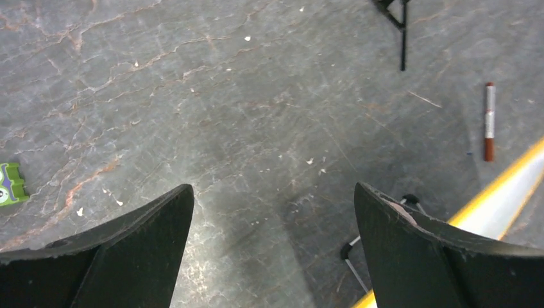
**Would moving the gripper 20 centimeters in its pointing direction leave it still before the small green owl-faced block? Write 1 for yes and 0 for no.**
0

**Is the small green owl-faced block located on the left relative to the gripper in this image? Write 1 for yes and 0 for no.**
1

